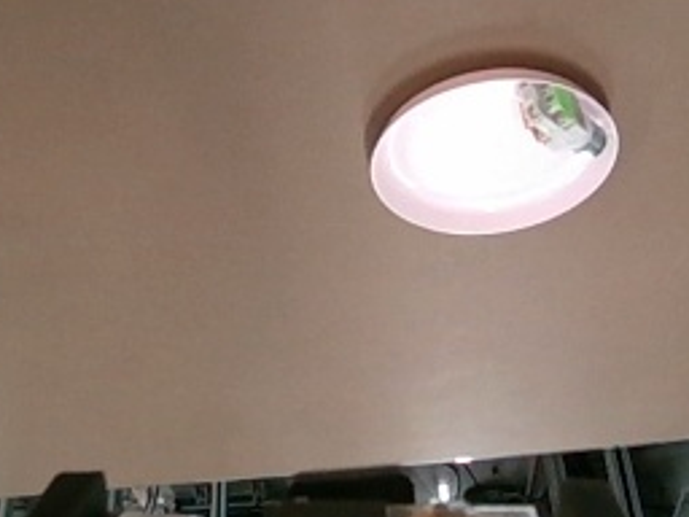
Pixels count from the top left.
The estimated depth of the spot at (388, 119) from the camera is 0.73 meters.
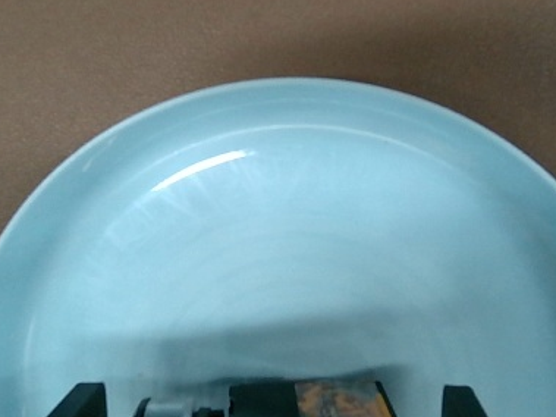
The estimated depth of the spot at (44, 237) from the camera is 0.15 meters.
